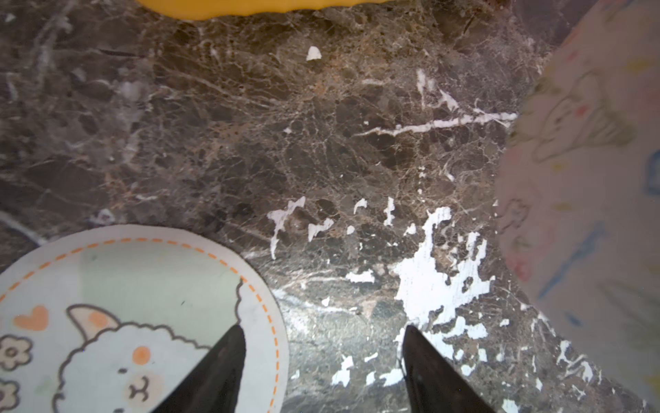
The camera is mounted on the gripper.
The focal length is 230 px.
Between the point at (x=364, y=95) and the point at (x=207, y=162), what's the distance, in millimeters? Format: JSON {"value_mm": 115}
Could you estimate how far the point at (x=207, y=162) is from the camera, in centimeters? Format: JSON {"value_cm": 14.2}
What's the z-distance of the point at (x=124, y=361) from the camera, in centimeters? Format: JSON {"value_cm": 13.5}
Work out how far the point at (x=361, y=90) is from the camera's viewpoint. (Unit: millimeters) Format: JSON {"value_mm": 166}
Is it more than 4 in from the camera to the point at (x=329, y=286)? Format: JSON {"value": true}
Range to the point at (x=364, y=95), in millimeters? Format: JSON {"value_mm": 167}
